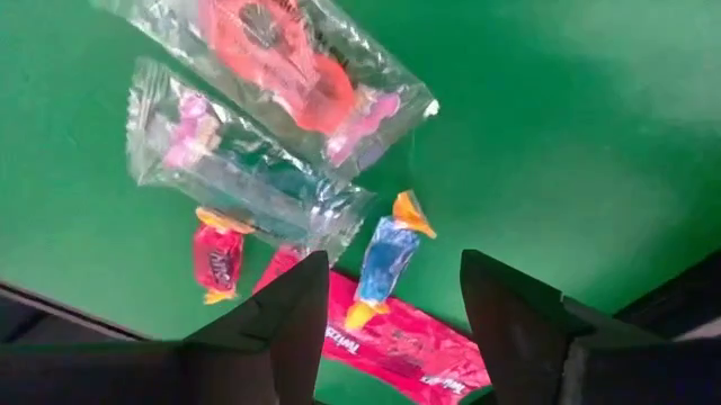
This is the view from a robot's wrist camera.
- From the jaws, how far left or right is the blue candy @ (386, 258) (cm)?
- left: 0.4 cm
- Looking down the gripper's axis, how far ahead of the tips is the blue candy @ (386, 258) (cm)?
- 1.9 cm
